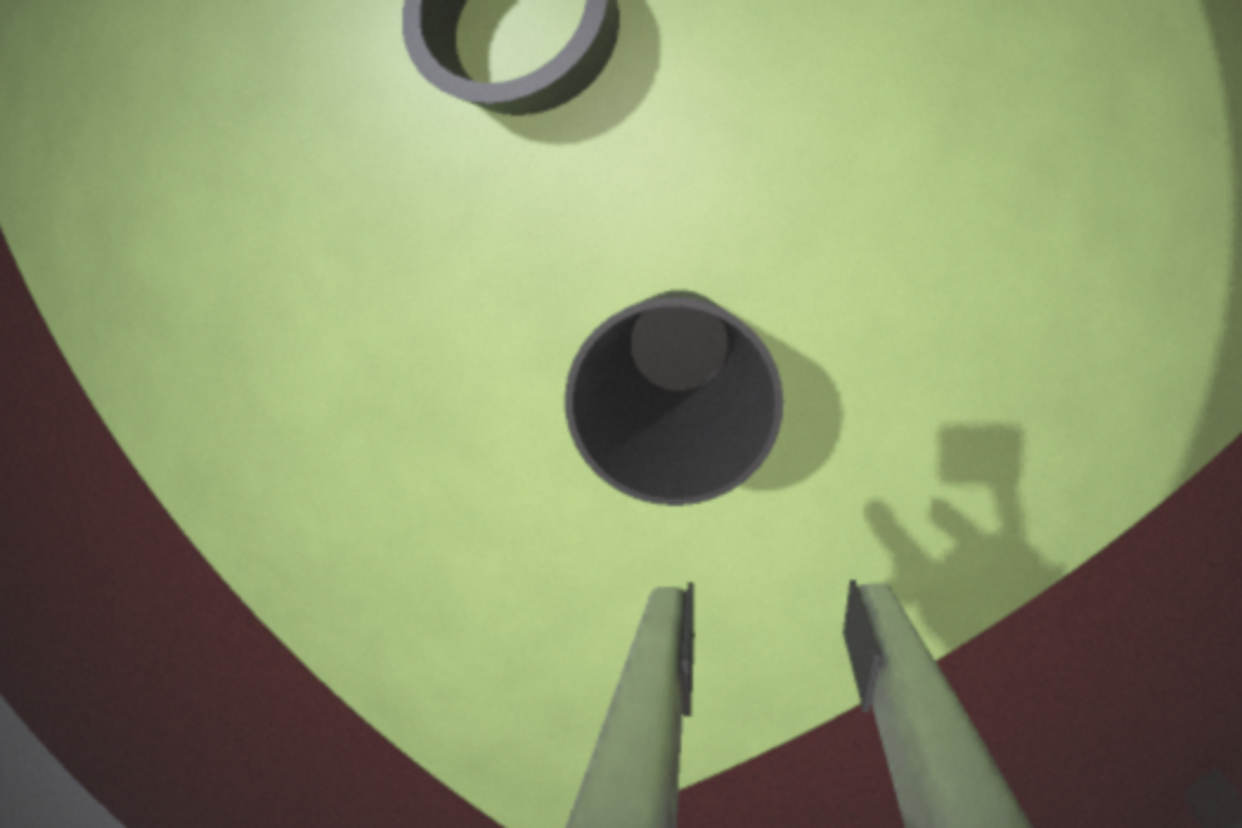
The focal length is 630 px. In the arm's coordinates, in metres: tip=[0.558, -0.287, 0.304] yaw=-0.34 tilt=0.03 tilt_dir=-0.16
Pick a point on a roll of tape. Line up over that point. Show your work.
Roll of tape: pixel (519, 95)
Going straight down, the gripper lands at: (720, 341)
Gap right in the image ≈ -0.086 m
Gap up in the image ≈ 0.120 m
Image right, in the arm's axes = (cos(yaw), sin(yaw)) = (cos(-0.34), sin(-0.34)) = (0.943, -0.333)
Image up, in the arm's axes = (-sin(yaw), cos(yaw)) = (0.333, 0.943)
Move = gap right * image right + gap up * image up = -0.086 * (0.943, -0.333) + 0.120 * (0.333, 0.943) = (-0.041, 0.142) m
Target = tip + move = (0.558, -0.287) + (-0.041, 0.142) = (0.517, -0.145) m
Distance to move = sqrt((-0.041)^2 + 0.142^2) = 0.148 m
Lined up already (within 0.02 m)? 0.148 >= 0.02, so no
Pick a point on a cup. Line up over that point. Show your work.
Cup: pixel (673, 400)
Going straight down, the gripper lands at: (720, 341)
Gap right in the image ≈ -0.024 m
Gap up in the image ≈ -0.027 m
Image right, in the arm's axes = (cos(yaw), sin(yaw)) = (cos(-0.34), sin(-0.34)) = (0.943, -0.333)
Image up, in the arm's axes = (-sin(yaw), cos(yaw)) = (0.333, 0.943)
Move = gap right * image right + gap up * image up = -0.024 * (0.943, -0.333) + (-0.027) * (0.333, 0.943) = (-0.032, -0.017) m
Target = tip + move = (0.558, -0.287) + (-0.032, -0.017) = (0.526, -0.304) m
Distance to move = sqrt((-0.032)^2 + (-0.017)^2) = 0.036 m
Lined up already (within 0.02 m)? 0.036 >= 0.02, so no
